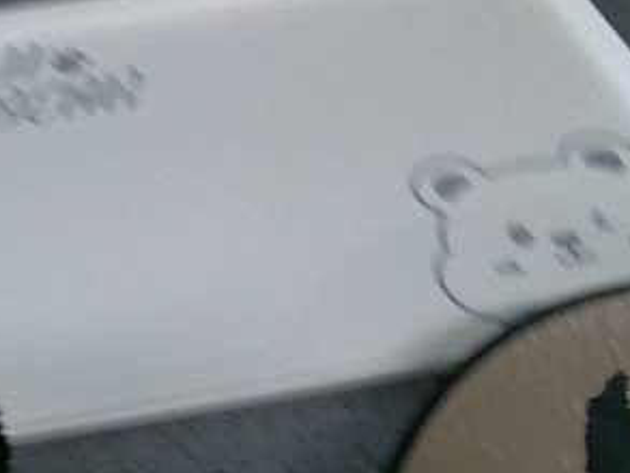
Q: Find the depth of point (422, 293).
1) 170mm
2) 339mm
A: 2
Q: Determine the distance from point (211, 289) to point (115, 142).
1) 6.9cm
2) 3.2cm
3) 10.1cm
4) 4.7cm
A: 3
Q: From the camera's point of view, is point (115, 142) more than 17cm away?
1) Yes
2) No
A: 1
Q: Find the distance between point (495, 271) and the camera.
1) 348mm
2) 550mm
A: 1
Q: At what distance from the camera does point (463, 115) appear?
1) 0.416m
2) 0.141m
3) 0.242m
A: 1
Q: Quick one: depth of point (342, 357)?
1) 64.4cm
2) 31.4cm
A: 2
